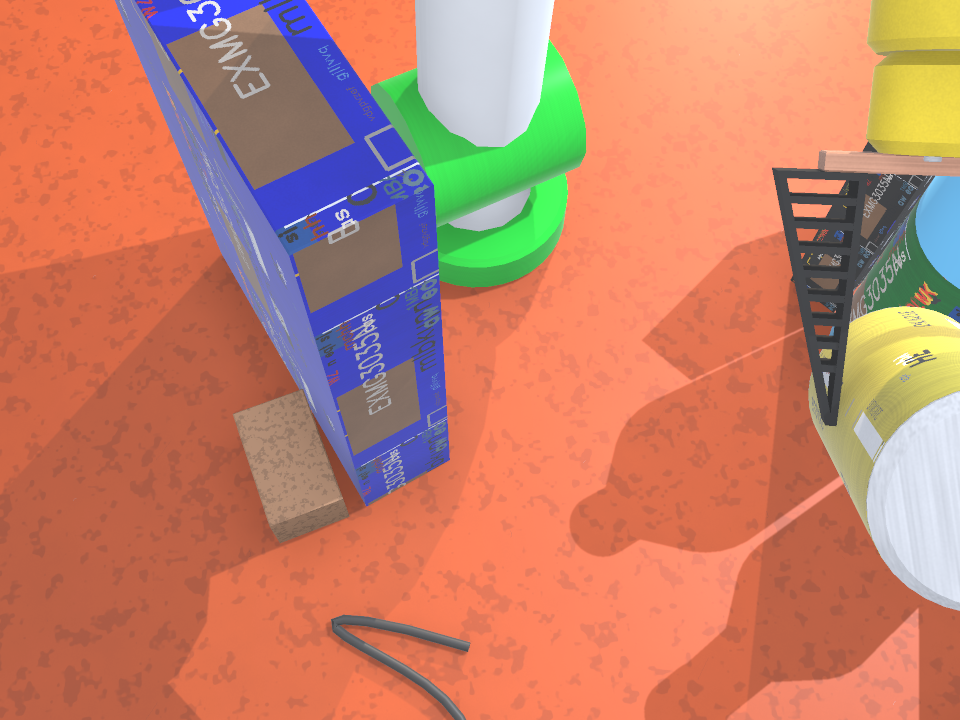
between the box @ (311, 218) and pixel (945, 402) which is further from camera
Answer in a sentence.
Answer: The box @ (311, 218) lies farther out.
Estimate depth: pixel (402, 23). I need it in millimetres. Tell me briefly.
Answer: Close to 827 millimetres.
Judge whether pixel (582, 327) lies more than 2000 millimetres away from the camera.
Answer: no
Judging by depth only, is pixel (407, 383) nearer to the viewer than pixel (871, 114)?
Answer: no
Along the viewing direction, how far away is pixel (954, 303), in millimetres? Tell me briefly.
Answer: Roughly 561 millimetres from the viewpoint.
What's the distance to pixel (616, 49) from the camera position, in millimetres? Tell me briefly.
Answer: Somewhere near 817 millimetres.
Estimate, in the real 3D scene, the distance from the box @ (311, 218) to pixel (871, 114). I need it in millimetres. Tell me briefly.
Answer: Around 195 millimetres, point to point.
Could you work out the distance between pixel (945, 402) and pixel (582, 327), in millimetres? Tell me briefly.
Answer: Around 440 millimetres.
